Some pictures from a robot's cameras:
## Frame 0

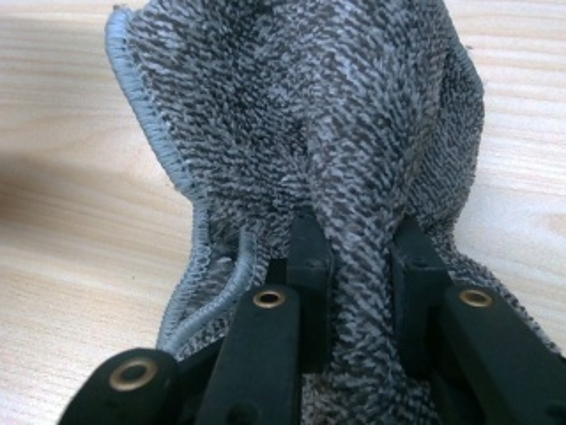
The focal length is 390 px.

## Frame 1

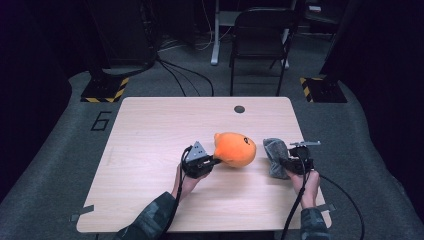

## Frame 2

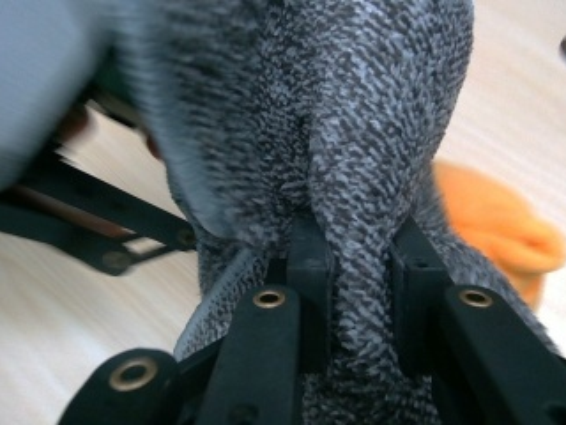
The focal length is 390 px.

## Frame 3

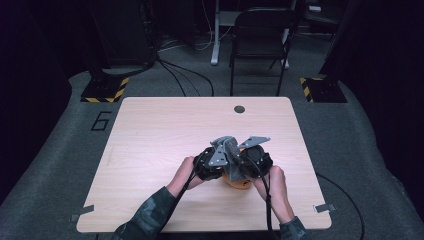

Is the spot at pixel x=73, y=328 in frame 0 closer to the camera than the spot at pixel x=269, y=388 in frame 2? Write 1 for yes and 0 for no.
0

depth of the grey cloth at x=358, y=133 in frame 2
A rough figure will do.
79 mm.

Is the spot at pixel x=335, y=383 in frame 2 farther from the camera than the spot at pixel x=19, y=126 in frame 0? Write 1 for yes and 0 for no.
0

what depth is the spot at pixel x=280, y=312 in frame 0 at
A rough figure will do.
64 mm.

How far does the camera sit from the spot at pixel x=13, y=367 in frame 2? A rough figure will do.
240 mm.

